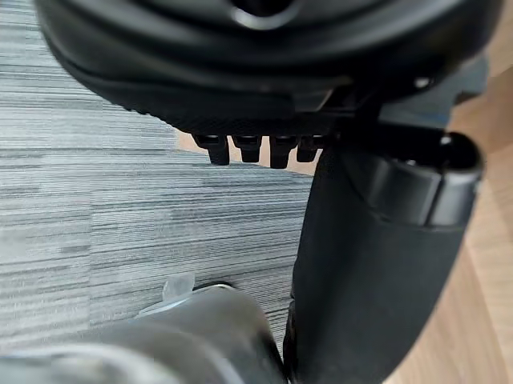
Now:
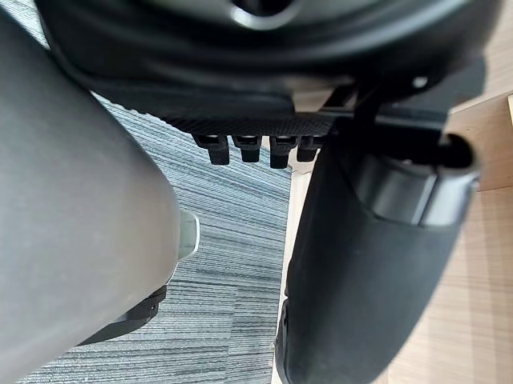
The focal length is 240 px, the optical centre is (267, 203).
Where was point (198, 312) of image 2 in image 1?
hidden
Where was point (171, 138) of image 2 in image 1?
[222, 200]
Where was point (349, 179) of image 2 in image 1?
on the gripper
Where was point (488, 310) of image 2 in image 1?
out of view
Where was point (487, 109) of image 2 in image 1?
[501, 79]
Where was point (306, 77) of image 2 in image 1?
on the gripper
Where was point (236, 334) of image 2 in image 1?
hidden
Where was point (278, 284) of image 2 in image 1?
hidden
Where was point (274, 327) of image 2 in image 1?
hidden
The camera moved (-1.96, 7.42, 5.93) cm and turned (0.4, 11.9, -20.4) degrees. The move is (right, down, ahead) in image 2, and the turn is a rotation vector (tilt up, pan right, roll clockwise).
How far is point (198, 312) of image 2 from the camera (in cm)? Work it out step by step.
In image 1: hidden, so can't triangulate
Estimated depth: about 48.7 cm
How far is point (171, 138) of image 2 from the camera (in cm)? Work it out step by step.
In image 1: (222, 200)
Lens distortion: small
Without the rotation = (222, 200) rotated by (-0.4, -11.9, 20.4) degrees = (173, 176)
Shift in y = 176 - 138 = 38 px
Pixels from centre = 176 - 203 = -27 px
Depth = (focal length * move down - pixels from centre * move ahead) / shift = (240 * 7.42 - (-27) * 5.93) / 38 = (1780.8 - (-160.11)) / 38 = 1940.91 / 38 = 51.1 cm
